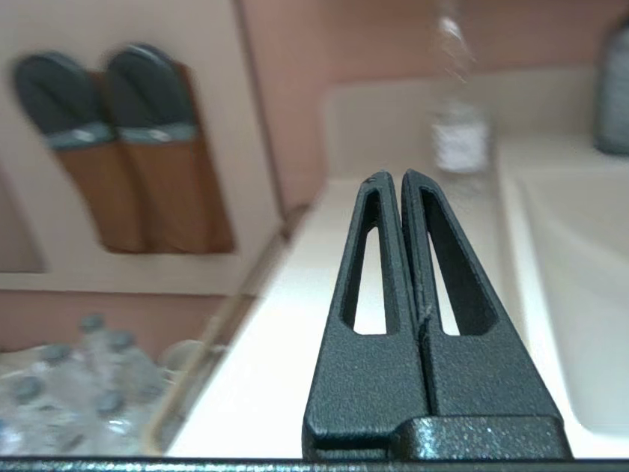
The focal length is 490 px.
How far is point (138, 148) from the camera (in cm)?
67.4
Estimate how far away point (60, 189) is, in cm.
78.5
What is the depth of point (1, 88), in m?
0.710
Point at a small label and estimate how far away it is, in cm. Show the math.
Location: (461, 141)
Edge pixels: (434, 150), (487, 147)
Size in the image = sqrt((487 - 434)^2 + (150 - 147)^2) = 53 px
Physical size: about 6.1 cm
Distance = focal length * physical size / size in the image = 490 * 6.1 / 53 = 56.4 cm
